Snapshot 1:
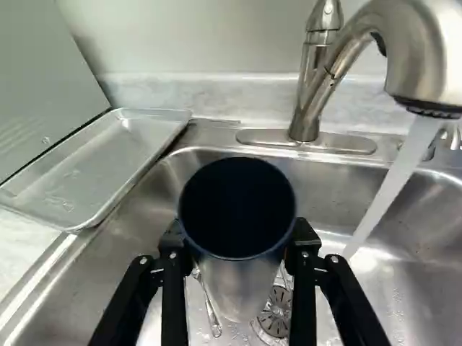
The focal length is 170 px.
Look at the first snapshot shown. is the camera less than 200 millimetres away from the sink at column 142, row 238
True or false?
False
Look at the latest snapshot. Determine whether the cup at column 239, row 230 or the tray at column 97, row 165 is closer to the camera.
The cup
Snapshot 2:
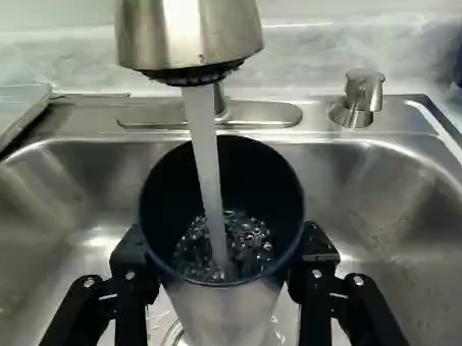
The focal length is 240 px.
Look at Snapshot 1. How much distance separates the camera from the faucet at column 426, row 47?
77 millimetres
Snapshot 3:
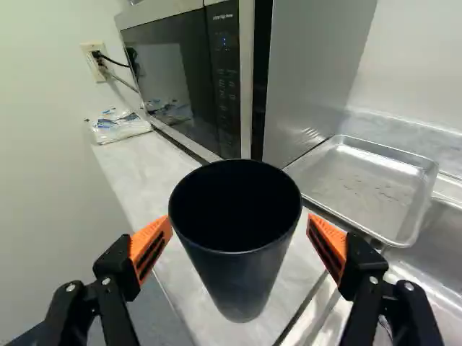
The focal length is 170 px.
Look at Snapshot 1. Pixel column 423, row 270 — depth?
309 millimetres
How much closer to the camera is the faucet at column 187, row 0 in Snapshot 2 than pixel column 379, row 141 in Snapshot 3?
399 millimetres
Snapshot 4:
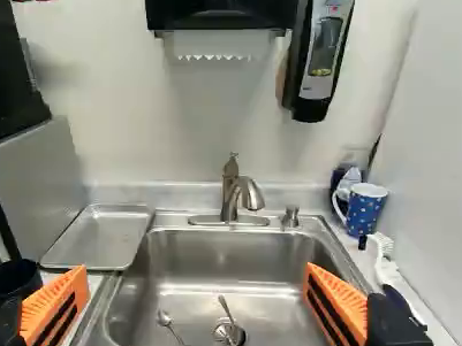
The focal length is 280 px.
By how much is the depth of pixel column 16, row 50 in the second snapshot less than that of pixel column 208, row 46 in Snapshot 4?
250 millimetres
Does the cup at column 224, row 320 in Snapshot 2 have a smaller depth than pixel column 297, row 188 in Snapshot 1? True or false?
True
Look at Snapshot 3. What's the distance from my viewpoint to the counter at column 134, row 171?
445 millimetres
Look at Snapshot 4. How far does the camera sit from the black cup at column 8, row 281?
414 millimetres
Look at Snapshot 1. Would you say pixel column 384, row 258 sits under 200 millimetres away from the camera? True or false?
False
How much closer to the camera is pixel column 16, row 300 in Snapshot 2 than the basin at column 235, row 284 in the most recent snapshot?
541 millimetres
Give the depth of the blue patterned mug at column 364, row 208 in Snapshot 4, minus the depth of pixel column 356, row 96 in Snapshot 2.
490 millimetres
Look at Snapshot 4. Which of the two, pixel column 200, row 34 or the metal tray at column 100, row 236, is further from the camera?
The metal tray at column 100, row 236
